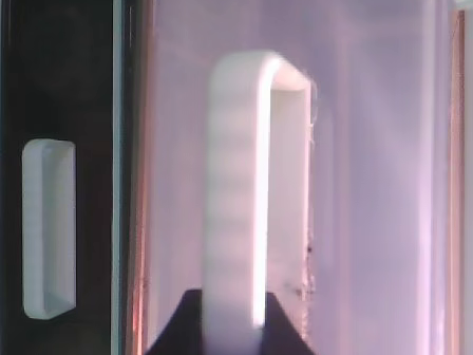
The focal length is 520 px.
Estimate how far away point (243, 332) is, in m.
0.091
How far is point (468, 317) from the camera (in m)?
0.244
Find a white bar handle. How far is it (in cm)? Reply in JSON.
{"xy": [49, 160], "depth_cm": 27.8}
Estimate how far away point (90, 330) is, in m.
0.292
